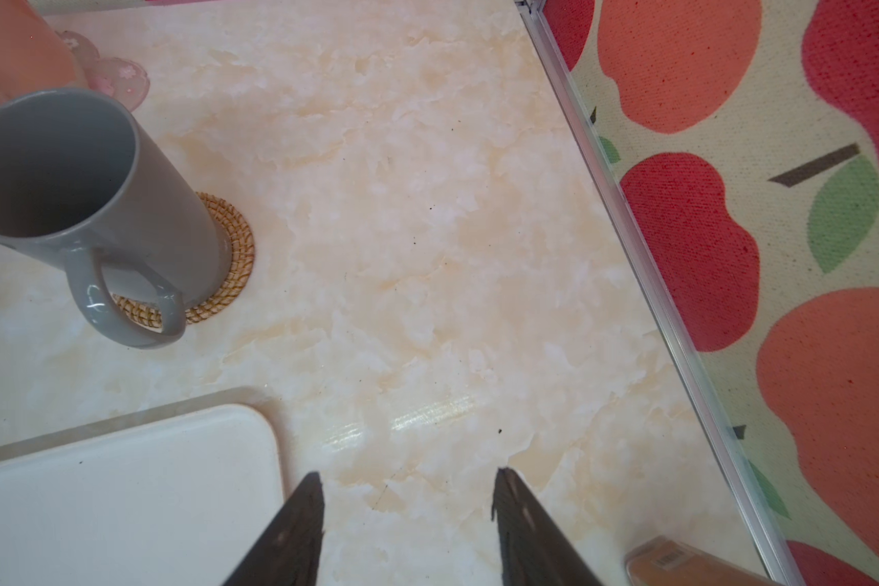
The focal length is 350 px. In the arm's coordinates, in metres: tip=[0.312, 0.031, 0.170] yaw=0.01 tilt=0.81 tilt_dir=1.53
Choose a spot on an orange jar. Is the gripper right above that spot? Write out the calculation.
Orange jar: at (699, 580)
Where the gripper would land: (390, 450)
Error right in the image ~ 0.169 m
Error up in the image ~ -0.061 m
Image right, in the arm's axes = (cos(yaw), sin(yaw)) = (cos(0.01), sin(0.01)) = (1.000, 0.010)
Image up, in the arm's axes = (-sin(yaw), cos(yaw)) = (-0.010, 1.000)
Move = error right * image right + error up * image up = 0.169 * (1.000, 0.010) + (-0.061) * (-0.010, 1.000) = (0.170, -0.059) m
Target = tip + move = (0.312, 0.031) + (0.170, -0.059) = (0.482, -0.028) m
Distance to move = sqrt(0.170**2 + (-0.059)**2) = 0.180 m
Lined up (within 0.02 m)? 0.180 >= 0.02, so no
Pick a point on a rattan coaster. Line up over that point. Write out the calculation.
Rattan coaster: at (239, 250)
Where the gripper would land: (390, 450)
Error right in the image ~ -0.123 m
Error up in the image ~ 0.138 m
Image right, in the arm's axes = (cos(yaw), sin(yaw)) = (cos(0.01), sin(0.01)) = (1.000, 0.010)
Image up, in the arm's axes = (-sin(yaw), cos(yaw)) = (-0.010, 1.000)
Move = error right * image right + error up * image up = -0.123 * (1.000, 0.010) + 0.138 * (-0.010, 1.000) = (-0.124, 0.137) m
Target = tip + move = (0.312, 0.031) + (-0.124, 0.137) = (0.188, 0.168) m
Distance to move = sqrt((-0.124)**2 + 0.137**2) = 0.185 m
Lined up before moving (within 0.02 m)? 0.185 >= 0.02, so no
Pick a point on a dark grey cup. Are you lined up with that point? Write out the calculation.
Dark grey cup: at (71, 186)
Where the gripper would land: (390, 450)
Error right in the image ~ -0.189 m
Error up in the image ~ 0.137 m
Image right, in the arm's axes = (cos(yaw), sin(yaw)) = (cos(0.01), sin(0.01)) = (1.000, 0.010)
Image up, in the arm's axes = (-sin(yaw), cos(yaw)) = (-0.010, 1.000)
Move = error right * image right + error up * image up = -0.189 * (1.000, 0.010) + 0.137 * (-0.010, 1.000) = (-0.190, 0.135) m
Target = tip + move = (0.312, 0.031) + (-0.190, 0.135) = (0.122, 0.166) m
Distance to move = sqrt((-0.190)**2 + 0.135**2) = 0.233 m
Lined up (within 0.02 m)? 0.233 >= 0.02, so no
